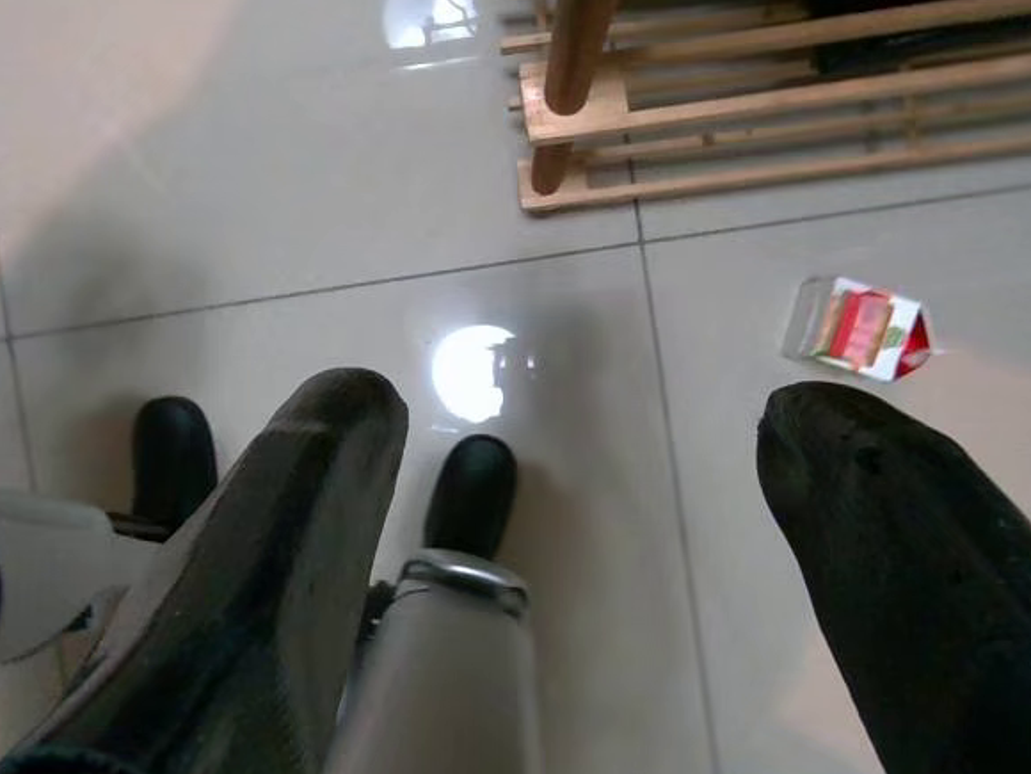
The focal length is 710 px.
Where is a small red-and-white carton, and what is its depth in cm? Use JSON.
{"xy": [859, 328], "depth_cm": 56.9}
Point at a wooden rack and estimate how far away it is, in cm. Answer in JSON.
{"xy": [685, 114], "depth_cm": 37.6}
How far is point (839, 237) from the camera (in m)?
0.634
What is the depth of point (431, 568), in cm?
31.4
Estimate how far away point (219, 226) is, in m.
0.644
